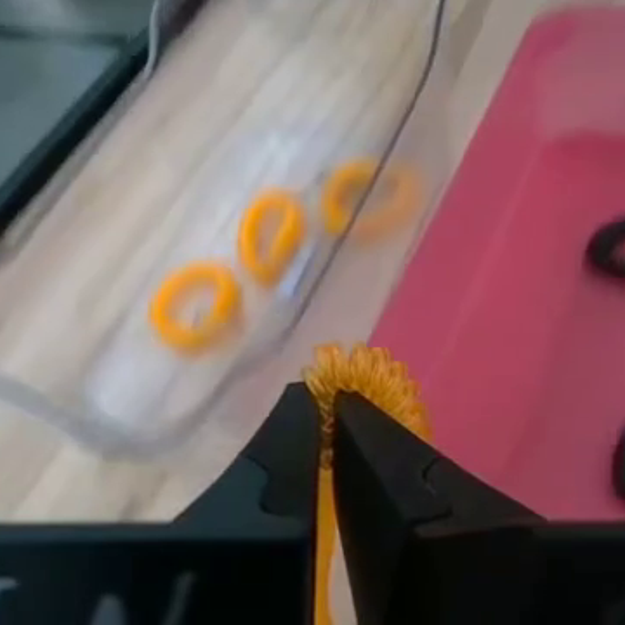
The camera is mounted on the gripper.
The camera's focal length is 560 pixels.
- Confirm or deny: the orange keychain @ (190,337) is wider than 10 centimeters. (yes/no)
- no
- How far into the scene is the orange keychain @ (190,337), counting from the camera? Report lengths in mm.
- 314 millimeters.
